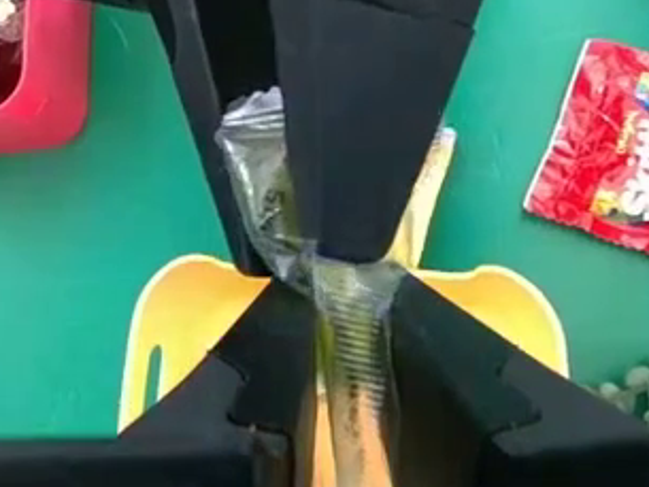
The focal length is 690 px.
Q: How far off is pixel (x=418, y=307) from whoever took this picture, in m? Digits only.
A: 0.089
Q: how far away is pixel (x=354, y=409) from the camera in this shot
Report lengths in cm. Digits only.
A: 9.7
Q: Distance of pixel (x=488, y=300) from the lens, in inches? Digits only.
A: 10.2
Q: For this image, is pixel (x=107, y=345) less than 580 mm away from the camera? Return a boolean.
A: True
